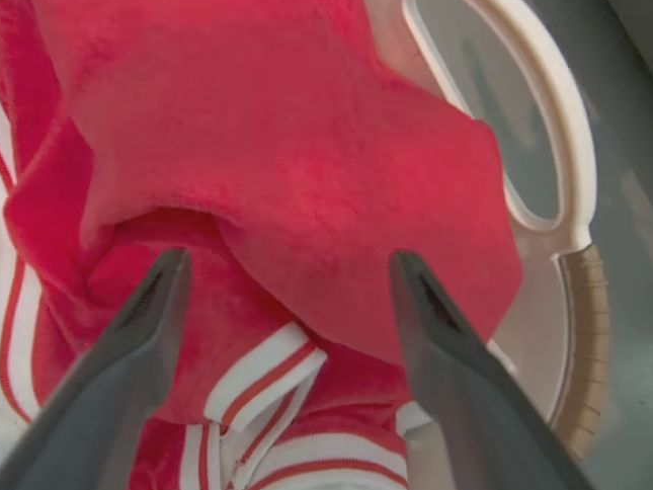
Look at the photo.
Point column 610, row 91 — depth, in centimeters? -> Roughly 40.1 cm from the viewpoint.
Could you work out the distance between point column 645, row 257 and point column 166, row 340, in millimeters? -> It's about 415 mm.
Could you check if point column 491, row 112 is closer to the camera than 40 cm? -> yep
